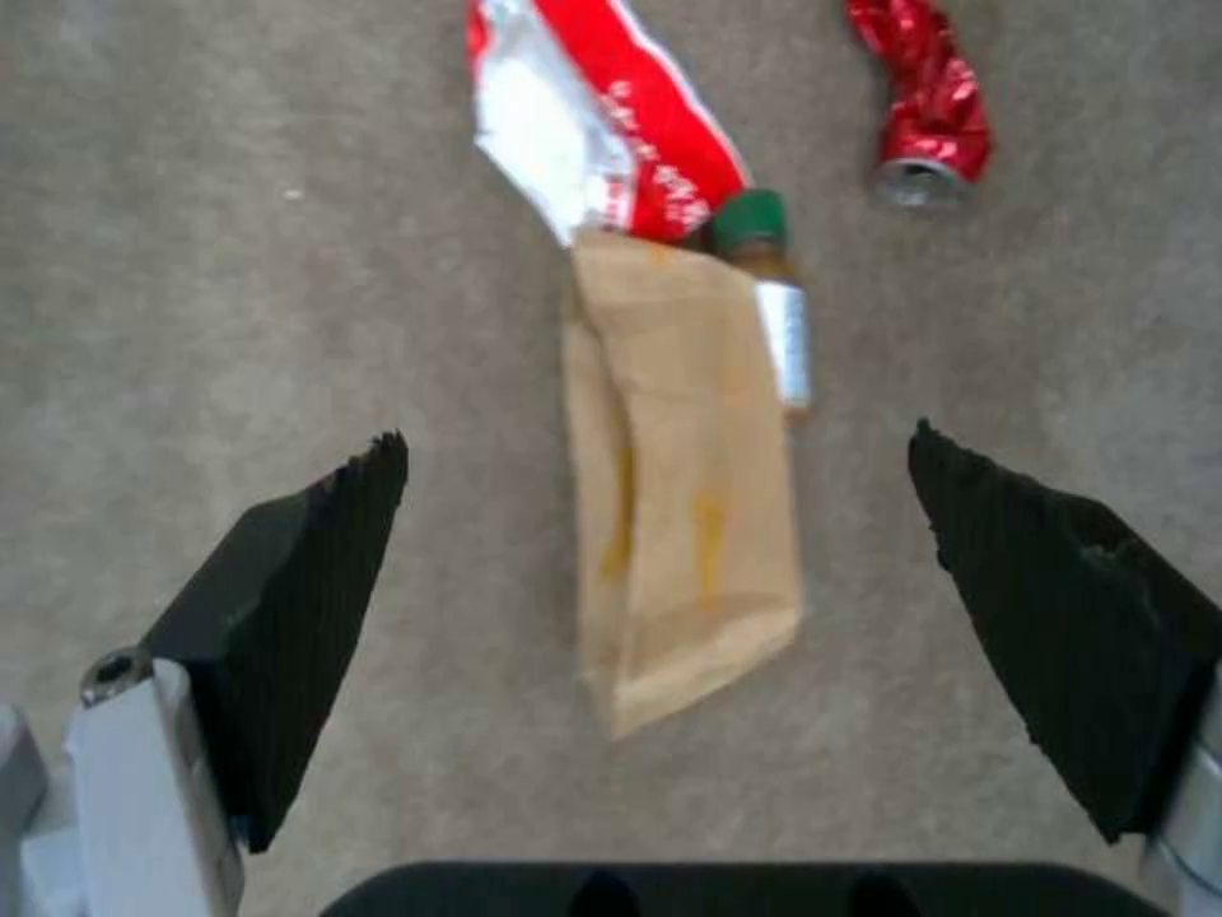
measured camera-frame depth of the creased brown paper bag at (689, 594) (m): 0.29
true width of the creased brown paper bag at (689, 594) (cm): 12
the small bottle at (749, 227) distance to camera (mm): 337
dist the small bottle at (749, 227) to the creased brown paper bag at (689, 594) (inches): 6
